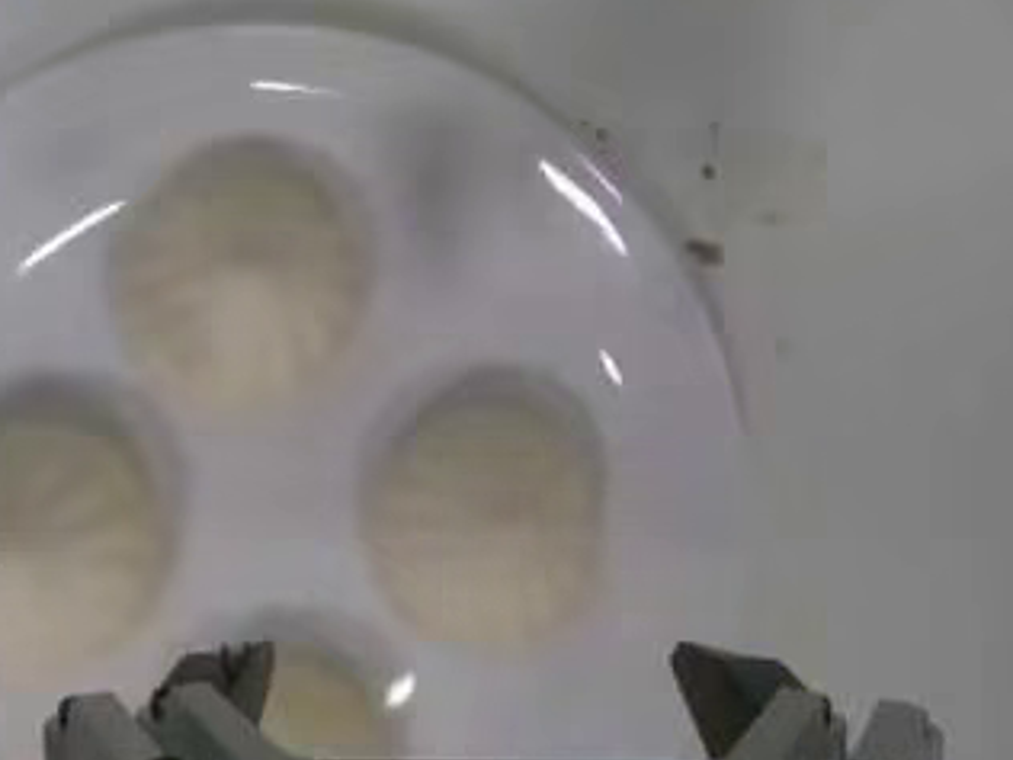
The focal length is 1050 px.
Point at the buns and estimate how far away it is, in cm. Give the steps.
Location: (242, 264)
Edges: (144, 370), (334, 180)
Span in the image = sqrt((334 - 144)^2 + (370 - 180)^2) = 269 px
Real span ≈ 8.9 cm
Depth = focal length * real span / span in the image = 1050 * 8.9 / 269 = 34.7 cm
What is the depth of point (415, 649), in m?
0.365
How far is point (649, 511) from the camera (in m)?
0.381
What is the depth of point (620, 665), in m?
0.380
